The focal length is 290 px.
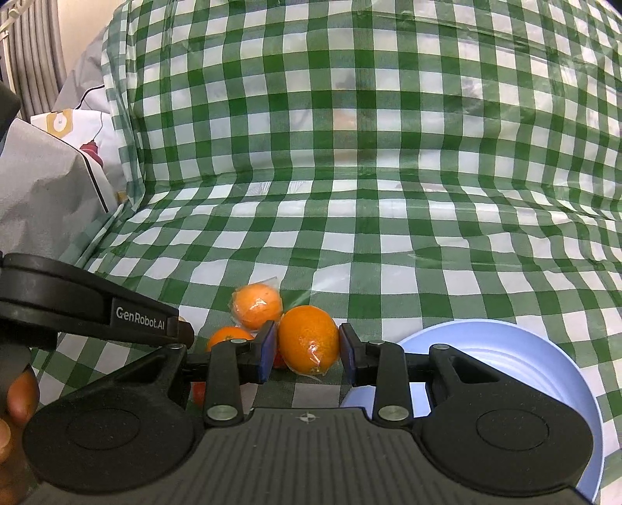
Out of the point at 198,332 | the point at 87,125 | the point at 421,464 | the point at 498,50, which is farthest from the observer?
the point at 87,125

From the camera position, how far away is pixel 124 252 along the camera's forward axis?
31.6 centimetres

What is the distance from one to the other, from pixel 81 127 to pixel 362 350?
1.768 ft

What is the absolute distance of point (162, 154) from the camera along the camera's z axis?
0.414 meters

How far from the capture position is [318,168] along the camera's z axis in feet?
1.329

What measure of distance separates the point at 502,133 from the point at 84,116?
0.684m

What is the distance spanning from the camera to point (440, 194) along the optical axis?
13.55 inches

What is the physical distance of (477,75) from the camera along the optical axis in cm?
29.4

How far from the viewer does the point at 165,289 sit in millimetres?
267

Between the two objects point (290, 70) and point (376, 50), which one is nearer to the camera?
point (376, 50)

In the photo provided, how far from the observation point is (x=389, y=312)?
229 millimetres

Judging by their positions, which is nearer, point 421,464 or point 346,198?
point 421,464

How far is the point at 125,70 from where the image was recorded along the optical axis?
1.082ft

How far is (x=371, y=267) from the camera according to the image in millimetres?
264

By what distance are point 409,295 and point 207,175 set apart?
353 millimetres

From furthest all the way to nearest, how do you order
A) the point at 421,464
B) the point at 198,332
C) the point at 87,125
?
the point at 87,125
the point at 198,332
the point at 421,464

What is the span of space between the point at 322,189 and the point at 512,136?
0.302 m

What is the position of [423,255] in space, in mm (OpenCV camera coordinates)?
(113, -5, 270)

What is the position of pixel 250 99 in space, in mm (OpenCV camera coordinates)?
(-83, -230, 365)

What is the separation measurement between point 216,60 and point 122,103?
0.553 feet

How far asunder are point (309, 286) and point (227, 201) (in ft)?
0.679

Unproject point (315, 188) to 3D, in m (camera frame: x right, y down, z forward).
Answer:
(0.009, -0.097, 0.387)
